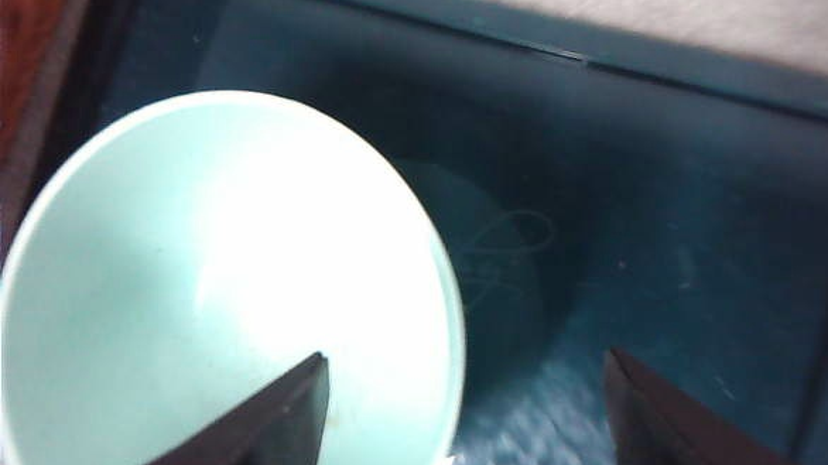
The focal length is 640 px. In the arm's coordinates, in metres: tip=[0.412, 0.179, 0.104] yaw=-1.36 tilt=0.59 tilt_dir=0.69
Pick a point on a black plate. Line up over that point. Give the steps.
Black plate: pixel (685, 207)
Spot straight below the gripper: (528, 353)
Error right in the image ≈ 0.045 m
Error up in the image ≈ 0.042 m
Image right, in the arm's axes = (cos(yaw), sin(yaw)) = (cos(-1.36), sin(-1.36)) = (0.209, -0.978)
Image up, in the arm's axes = (-sin(yaw), cos(yaw)) = (0.978, 0.209)
Move = error right × image right + error up × image up = 0.045 × (0.209, -0.978) + 0.042 × (0.978, 0.209) = (0.050, -0.035) m
Target = tip + move = (0.412, 0.179) + (0.050, -0.035) = (0.462, 0.144) m
Distance to move = √(0.050² + (-0.035)²) = 0.061 m
Lined up already (within 0.02 m)? 0.061 ≥ 0.02, so no
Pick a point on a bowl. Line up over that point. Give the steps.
Bowl: pixel (223, 238)
Spot straight below the gripper: (528, 353)
Error right in the image ≈ -0.092 m
Error up in the image ≈ 0.034 m
Image right, in the arm's axes = (cos(yaw), sin(yaw)) = (cos(-1.36), sin(-1.36)) = (0.209, -0.978)
Image up, in the arm's axes = (-sin(yaw), cos(yaw)) = (0.978, 0.209)
Move = error right × image right + error up × image up = -0.092 × (0.209, -0.978) + 0.034 × (0.978, 0.209) = (0.014, 0.097) m
Target = tip + move = (0.412, 0.179) + (0.014, 0.097) = (0.426, 0.276) m
Distance to move = √(0.014² + 0.097²) = 0.098 m
Lined up already (within 0.02 m)? 0.098 ≥ 0.02, so no
